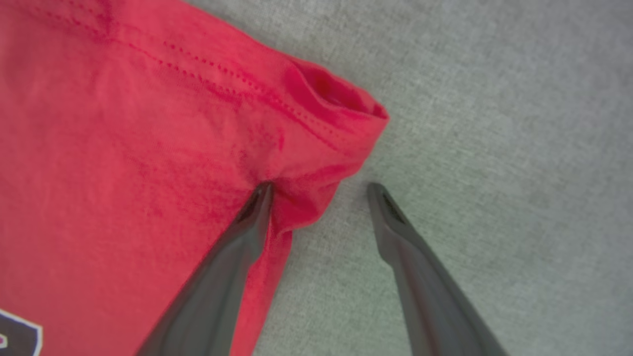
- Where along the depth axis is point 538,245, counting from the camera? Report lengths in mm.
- 104 mm
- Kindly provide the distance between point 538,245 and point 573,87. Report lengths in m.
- 0.068 m
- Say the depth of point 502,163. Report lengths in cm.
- 9.2 cm
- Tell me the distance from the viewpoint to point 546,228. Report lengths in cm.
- 10.1 cm
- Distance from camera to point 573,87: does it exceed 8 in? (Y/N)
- N
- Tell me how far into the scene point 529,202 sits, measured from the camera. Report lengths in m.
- 0.097 m
